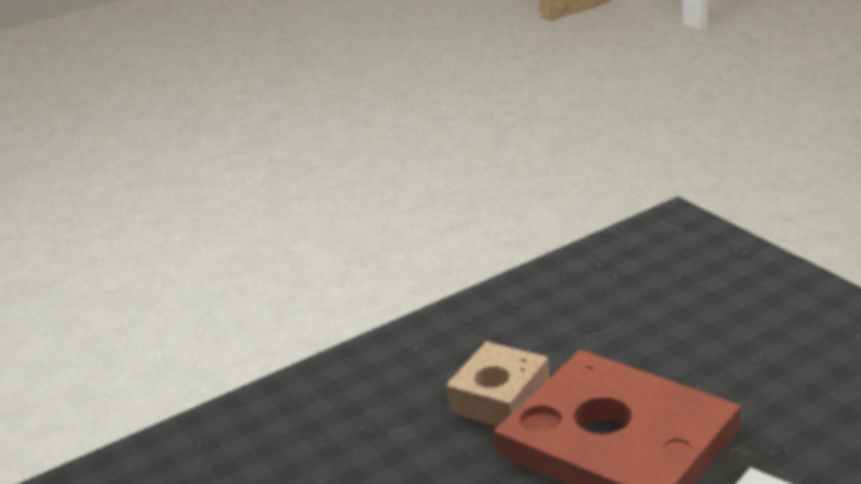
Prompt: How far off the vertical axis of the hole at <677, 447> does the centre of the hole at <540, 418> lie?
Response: Roughly 13 cm

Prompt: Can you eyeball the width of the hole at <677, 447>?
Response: Roughly 2 cm

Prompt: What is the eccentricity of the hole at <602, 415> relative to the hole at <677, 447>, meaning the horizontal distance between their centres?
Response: Roughly 8 cm

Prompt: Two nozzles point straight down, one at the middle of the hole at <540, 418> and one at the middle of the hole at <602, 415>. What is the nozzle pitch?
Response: Roughly 6 cm

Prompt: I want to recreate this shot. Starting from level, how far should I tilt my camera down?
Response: Roughly 29°

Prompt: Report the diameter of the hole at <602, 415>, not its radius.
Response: Roughly 5 cm

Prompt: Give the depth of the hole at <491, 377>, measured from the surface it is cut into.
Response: Roughly 2 cm

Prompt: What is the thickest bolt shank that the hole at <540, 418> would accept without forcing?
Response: Roughly 4 cm

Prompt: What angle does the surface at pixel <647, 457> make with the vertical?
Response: Roughly 90°

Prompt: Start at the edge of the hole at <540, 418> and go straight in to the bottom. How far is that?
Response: Roughly 1 cm

